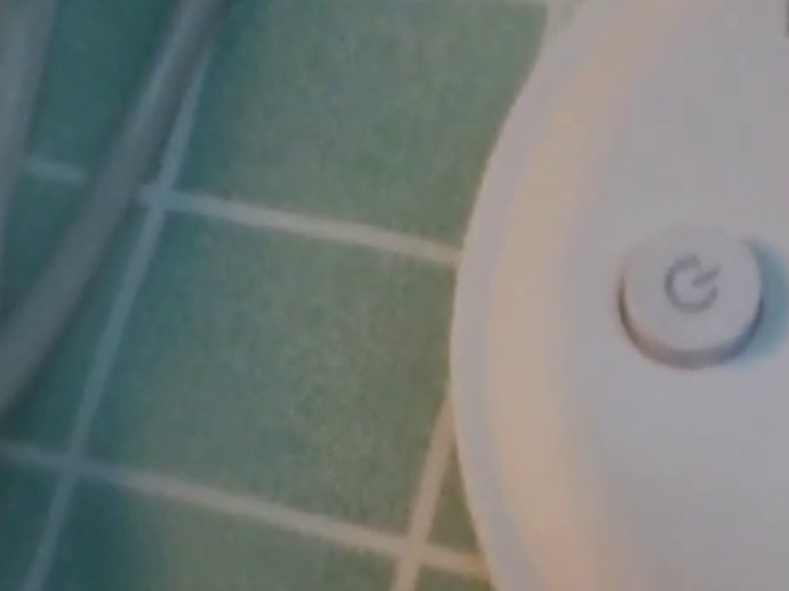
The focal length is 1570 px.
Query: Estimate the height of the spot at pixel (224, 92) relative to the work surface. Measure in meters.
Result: It's 0.000 metres up.
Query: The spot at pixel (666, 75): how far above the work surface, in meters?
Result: Its height is 0.030 metres.
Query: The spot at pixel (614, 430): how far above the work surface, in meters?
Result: It's 0.030 metres up.
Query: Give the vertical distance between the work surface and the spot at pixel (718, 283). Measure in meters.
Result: Its height is 0.033 metres.
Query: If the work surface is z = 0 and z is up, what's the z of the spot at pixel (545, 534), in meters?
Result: Its height is 0.028 metres.
